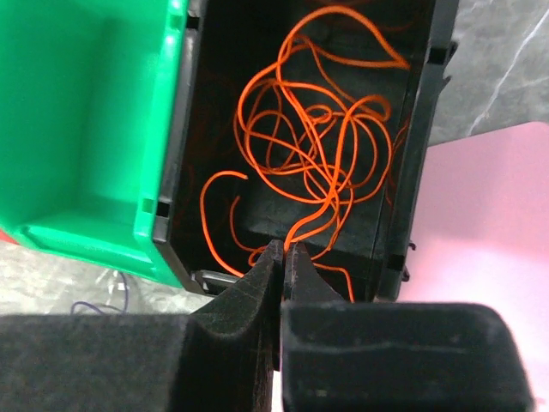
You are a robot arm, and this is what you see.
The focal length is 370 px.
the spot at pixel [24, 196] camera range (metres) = 0.248
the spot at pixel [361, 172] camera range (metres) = 0.236
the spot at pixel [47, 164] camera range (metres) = 0.260
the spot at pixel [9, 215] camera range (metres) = 0.241
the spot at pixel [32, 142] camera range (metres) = 0.246
